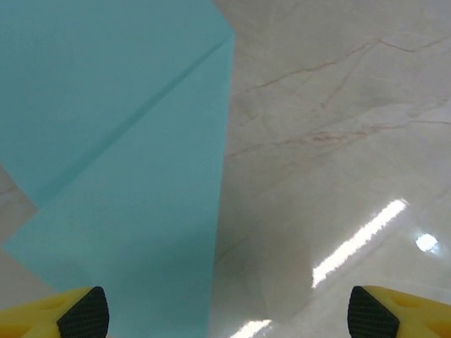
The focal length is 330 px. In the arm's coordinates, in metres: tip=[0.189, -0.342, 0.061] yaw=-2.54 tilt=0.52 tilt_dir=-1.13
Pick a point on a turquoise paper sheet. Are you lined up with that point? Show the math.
Turquoise paper sheet: at (95, 78)
Spot straight below the gripper: (216, 271)
Gap right in the image ≈ -0.049 m
Gap up in the image ≈ 0.079 m
Image right, in the arm's axes = (cos(yaw), sin(yaw)) = (cos(-2.54), sin(-2.54)) = (-0.824, -0.566)
Image up, in the arm's axes = (-sin(yaw), cos(yaw)) = (0.566, -0.824)
Move = gap right · image right + gap up · image up = -0.049 · (-0.824, -0.566) + 0.079 · (0.566, -0.824) = (0.085, -0.037) m
New position = tip + move = (0.189, -0.342) + (0.085, -0.037) = (0.274, -0.379) m
Length of the move = √(0.085² + (-0.037)²) = 0.093 m
Lined up (within 0.02 m)? 0.093 ≥ 0.02, so no
